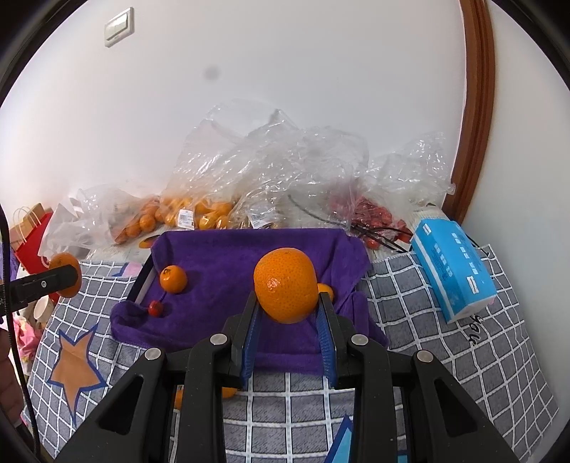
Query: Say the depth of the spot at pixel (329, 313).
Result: approximately 91 mm
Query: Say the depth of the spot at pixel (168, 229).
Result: approximately 436 mm
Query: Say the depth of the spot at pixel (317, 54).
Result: approximately 292 mm
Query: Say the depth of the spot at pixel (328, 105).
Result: approximately 362 mm
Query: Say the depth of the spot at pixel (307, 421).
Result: approximately 172 mm
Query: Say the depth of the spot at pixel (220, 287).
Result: approximately 309 mm
